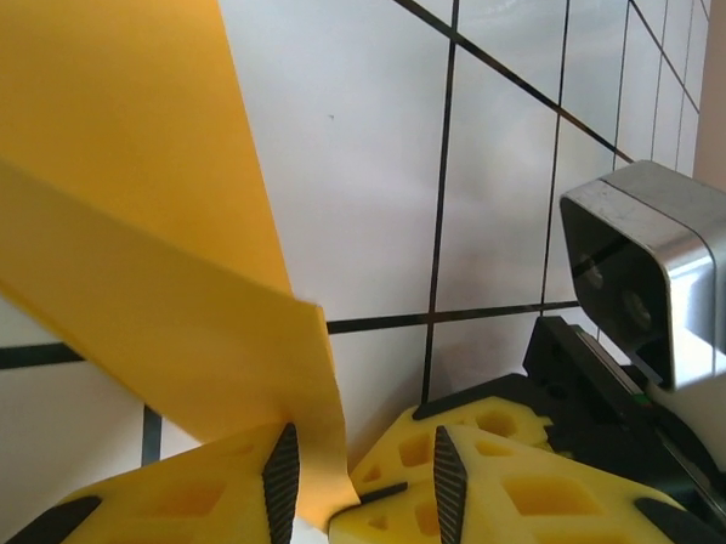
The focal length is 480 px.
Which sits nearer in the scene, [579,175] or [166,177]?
[166,177]

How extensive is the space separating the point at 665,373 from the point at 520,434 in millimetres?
41

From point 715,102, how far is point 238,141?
0.660 m

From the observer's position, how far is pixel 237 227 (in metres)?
0.110

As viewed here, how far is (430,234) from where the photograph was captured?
0.552ft

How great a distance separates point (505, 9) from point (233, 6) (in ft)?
0.436

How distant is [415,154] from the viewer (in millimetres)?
158

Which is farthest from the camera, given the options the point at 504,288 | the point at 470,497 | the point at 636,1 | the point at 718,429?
the point at 636,1

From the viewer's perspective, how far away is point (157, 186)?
9.6 cm

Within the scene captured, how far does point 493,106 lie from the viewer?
0.633 ft

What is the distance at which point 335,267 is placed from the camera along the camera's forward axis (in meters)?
0.135

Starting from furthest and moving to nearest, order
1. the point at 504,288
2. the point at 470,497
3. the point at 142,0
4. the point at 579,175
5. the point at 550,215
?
the point at 579,175 > the point at 550,215 > the point at 504,288 > the point at 142,0 > the point at 470,497

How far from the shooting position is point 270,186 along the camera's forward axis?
0.382 feet

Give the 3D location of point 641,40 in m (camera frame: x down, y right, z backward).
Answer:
(-0.165, 0.199, -0.341)

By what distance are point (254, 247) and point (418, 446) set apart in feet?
0.254

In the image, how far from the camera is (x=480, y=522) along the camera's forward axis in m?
0.062

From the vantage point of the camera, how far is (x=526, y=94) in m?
0.214

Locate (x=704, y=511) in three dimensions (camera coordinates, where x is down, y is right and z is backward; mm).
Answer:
(58, 82, -115)

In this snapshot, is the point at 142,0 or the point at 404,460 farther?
the point at 404,460

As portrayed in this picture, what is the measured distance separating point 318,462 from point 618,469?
74mm

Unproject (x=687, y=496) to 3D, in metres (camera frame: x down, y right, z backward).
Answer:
(0.054, 0.078, -0.114)

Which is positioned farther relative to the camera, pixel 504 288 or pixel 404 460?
pixel 504 288

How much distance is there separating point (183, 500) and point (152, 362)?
0.032 m
